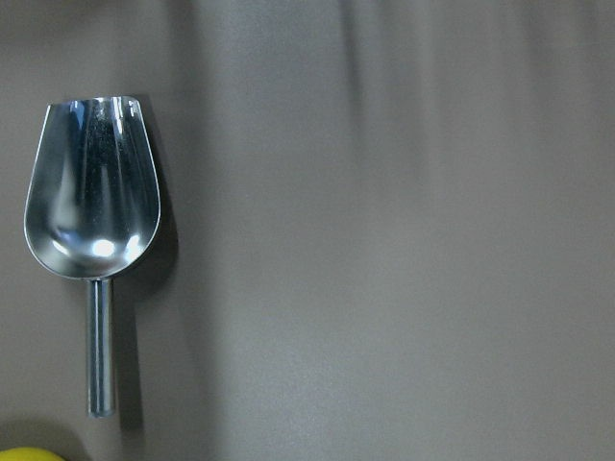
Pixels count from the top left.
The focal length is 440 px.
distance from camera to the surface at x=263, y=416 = 36.4 centimetres
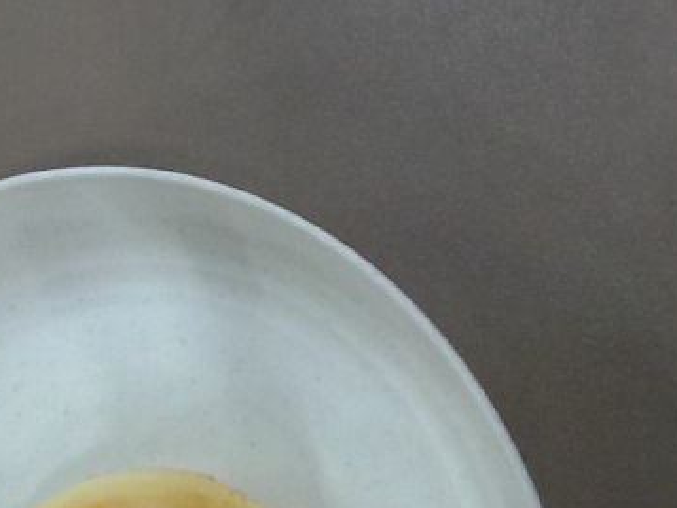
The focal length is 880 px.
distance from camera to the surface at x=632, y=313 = 17.6 centimetres
